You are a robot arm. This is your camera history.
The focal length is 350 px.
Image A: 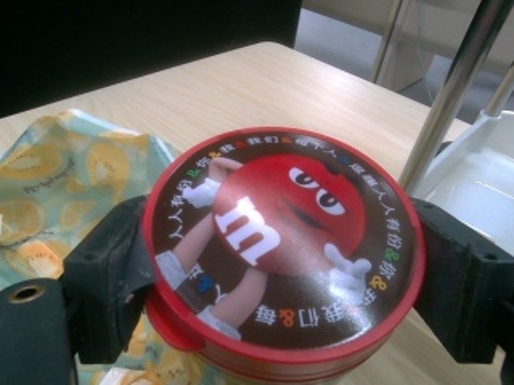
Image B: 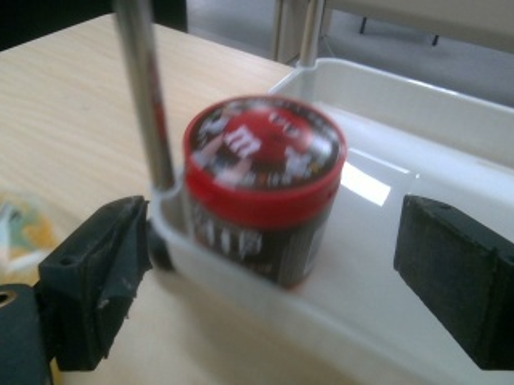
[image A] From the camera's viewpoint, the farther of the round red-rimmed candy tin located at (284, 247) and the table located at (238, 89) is the table.
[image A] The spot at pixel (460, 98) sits 0.17 m from the camera.
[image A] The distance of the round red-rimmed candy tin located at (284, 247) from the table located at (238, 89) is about 0.43 m.
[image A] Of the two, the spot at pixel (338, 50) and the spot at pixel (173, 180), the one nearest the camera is the spot at pixel (173, 180).
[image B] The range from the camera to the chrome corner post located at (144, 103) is 0.14 m.
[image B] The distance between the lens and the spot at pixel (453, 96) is 0.25 m.
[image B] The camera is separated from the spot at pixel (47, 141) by 0.31 m.
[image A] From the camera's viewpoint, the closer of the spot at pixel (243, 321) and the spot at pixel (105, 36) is the spot at pixel (243, 321).
